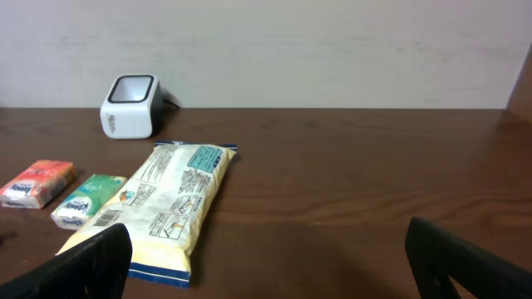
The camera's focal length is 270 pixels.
the red-orange packet lateral offset from jaws (inches; positive means left) = 11.3
the red-orange packet forward offset from the fingertips along the gripper's pointing direction (inches) = 7.8
the white barcode scanner left/right of gripper = left
hand lateral shift for the long white snack bag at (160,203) (inches; use signs: + is left) = 4.5
camera-to-white barcode scanner distance (inches) = 18.3
